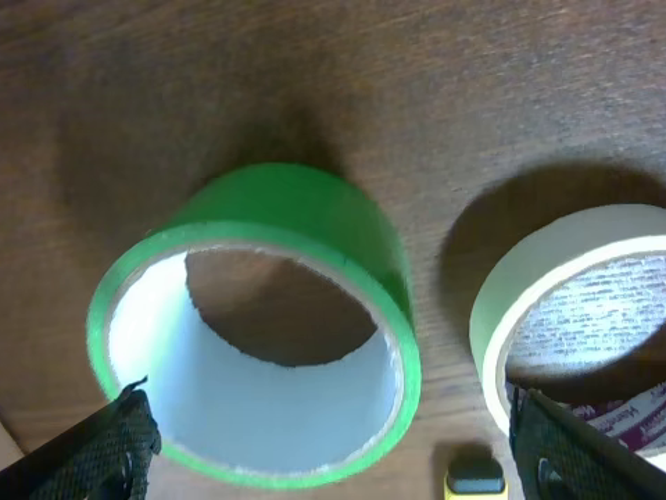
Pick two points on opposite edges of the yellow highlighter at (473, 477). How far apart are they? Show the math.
Physical span ≈ 2.3 cm
Opposite edges: (446, 477), (502, 477)
Span in the image = 502 - 446 = 56 px
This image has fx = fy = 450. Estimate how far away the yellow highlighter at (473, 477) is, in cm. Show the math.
Depth = focal length · physical span / span in the image = 450 · 2.3 / 56 = 18.5 cm
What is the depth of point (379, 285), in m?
0.109
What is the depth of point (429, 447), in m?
0.196
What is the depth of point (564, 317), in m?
0.162
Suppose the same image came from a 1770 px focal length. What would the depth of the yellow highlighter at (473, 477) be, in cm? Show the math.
Depth = focal length · physical span / span in the image = 1770 · 2.3 / 56 = 72.7 cm
